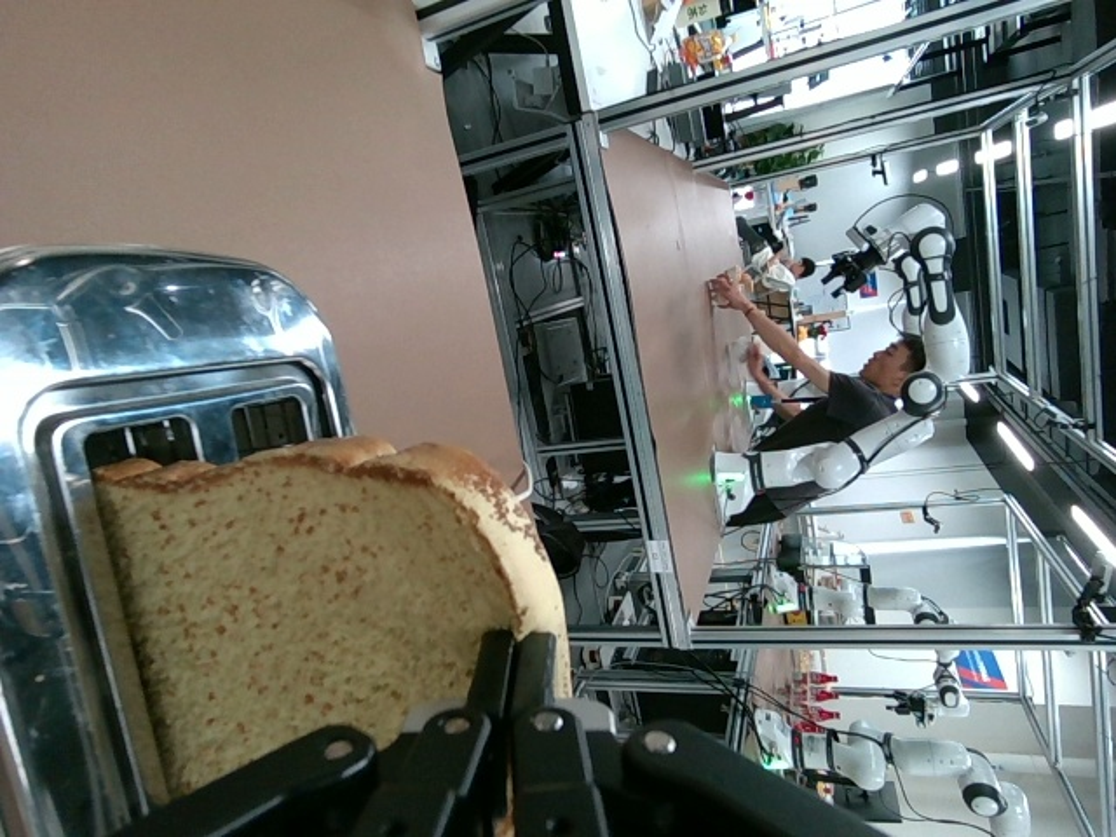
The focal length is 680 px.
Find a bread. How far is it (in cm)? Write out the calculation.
Position in the image: (297, 585)
Edges: (304, 443), (374, 736)
Span in pixels = sqrt((374 - 304)**2 + (736 - 443)**2) = 301 px
True span ~ 7.7 cm
Depth = focal length * true span / span in pixels = 680 * 7.7 / 301 = 17.4 cm
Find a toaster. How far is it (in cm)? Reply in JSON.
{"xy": [157, 332], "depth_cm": 21.4}
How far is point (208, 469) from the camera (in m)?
0.182
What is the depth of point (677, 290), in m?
1.855
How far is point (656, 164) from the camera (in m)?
1.815
